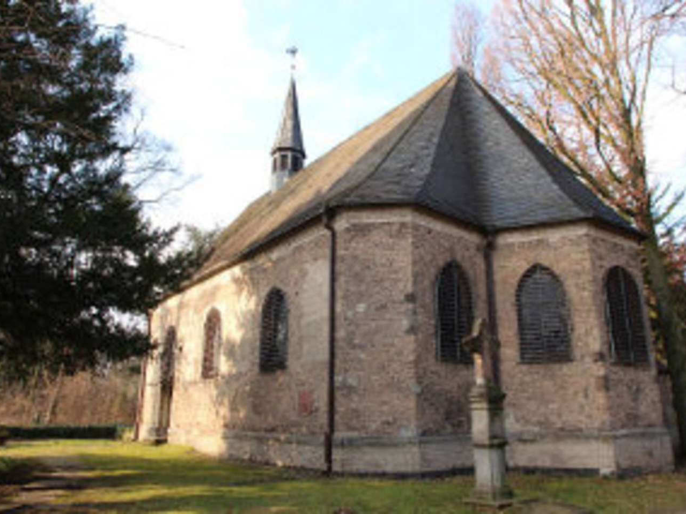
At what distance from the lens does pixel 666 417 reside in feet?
50.5

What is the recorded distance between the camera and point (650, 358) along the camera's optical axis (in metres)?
12.7

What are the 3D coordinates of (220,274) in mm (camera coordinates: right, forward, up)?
(-4148, 18268, -582)

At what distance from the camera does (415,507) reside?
7.74m

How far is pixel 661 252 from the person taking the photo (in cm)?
1691

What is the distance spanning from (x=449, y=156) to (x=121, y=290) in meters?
8.99

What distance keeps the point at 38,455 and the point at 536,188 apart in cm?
1726

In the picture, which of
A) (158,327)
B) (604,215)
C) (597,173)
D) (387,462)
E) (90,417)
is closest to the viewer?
(387,462)

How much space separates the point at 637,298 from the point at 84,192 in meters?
12.9

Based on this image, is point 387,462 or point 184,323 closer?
point 387,462

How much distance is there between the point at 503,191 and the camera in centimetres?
1392

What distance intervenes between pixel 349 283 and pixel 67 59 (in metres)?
7.85

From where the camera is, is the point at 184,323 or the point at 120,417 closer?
the point at 184,323

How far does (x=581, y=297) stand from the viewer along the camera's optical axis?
38.9 ft

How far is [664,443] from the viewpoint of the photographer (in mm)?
12119

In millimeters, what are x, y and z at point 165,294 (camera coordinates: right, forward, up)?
(-4462, 13572, -944)

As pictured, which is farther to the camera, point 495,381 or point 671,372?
point 671,372

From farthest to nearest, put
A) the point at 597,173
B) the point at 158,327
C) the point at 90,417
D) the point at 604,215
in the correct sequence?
1. the point at 90,417
2. the point at 158,327
3. the point at 597,173
4. the point at 604,215

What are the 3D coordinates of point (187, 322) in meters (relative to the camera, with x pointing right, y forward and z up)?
(-5.88, 20.46, -2.48)

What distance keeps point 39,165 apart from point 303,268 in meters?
6.02

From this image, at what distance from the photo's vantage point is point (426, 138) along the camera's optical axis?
1481 cm

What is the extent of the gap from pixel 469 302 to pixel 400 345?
7.97 ft

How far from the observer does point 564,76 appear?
1770 cm
